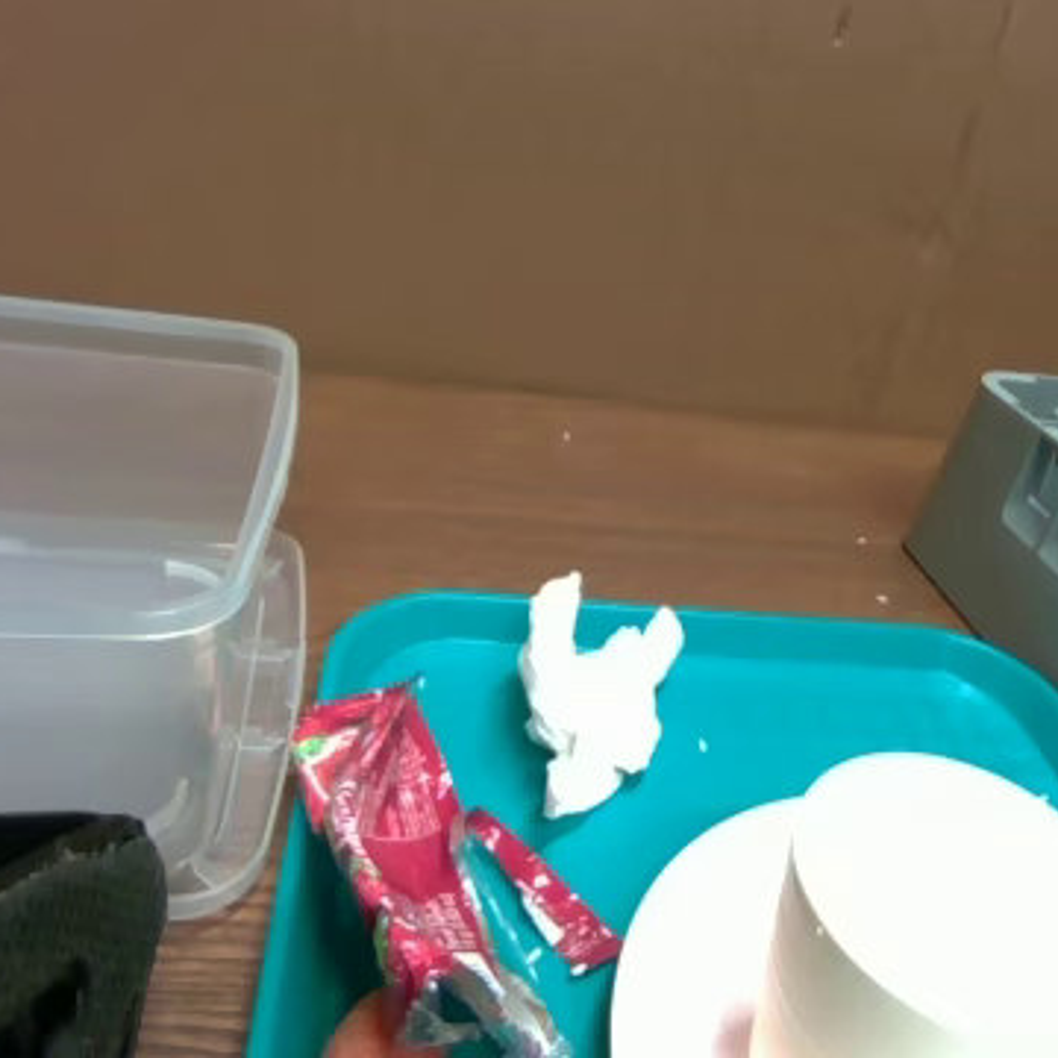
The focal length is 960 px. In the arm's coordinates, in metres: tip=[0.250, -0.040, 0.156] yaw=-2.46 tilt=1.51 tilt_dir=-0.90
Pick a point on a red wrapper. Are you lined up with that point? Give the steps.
Red wrapper: at (371, 768)
Spot straight below the gripper: below the picture
Offset right in the picture ≈ -0.047 m
Offset up in the picture ≈ 0.144 m
Picture right, in the arm's axes = (cos(yaw), sin(yaw)) = (cos(-2.46), sin(-2.46)) = (-0.777, -0.630)
Picture up, in the arm's axes = (-sin(yaw), cos(yaw)) = (0.630, -0.777)
Move = offset right × picture right + offset up × picture up = -0.047 × (-0.777, -0.630) + 0.144 × (0.630, -0.777) = (0.127, -0.082) m
Goal = tip + move = (0.250, -0.040) + (0.127, -0.082) = (0.377, -0.122) m
Length of the move = √(0.127² + (-0.082)²) = 0.151 m
Lined up (within 0.02 m)? 0.151 ≥ 0.02, so no
